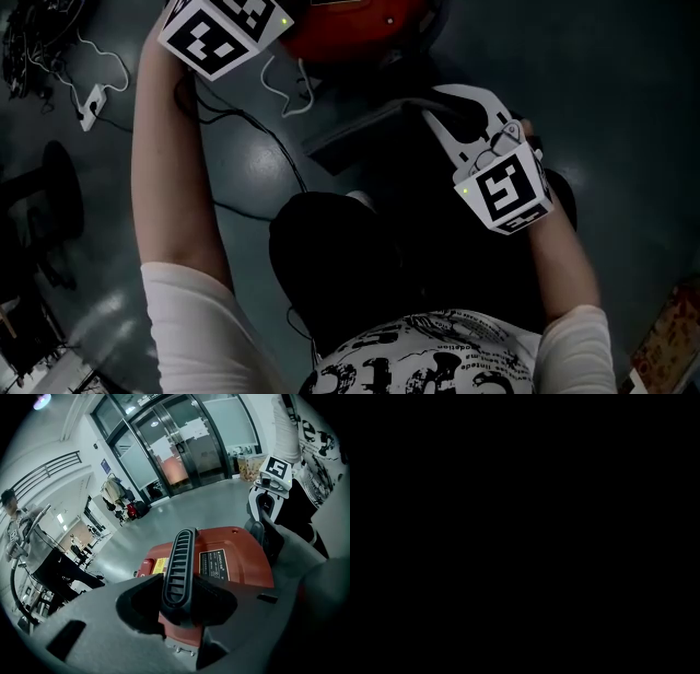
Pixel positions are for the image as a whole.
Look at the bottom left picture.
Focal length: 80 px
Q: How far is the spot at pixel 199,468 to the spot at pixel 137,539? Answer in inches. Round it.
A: 83 in.
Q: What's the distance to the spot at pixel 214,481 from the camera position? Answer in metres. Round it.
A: 1.76 m.
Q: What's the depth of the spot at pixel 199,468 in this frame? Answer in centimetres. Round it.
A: 165 cm.
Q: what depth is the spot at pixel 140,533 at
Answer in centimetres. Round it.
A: 153 cm.
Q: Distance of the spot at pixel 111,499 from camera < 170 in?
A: Yes.
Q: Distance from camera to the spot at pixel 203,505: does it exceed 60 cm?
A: Yes.
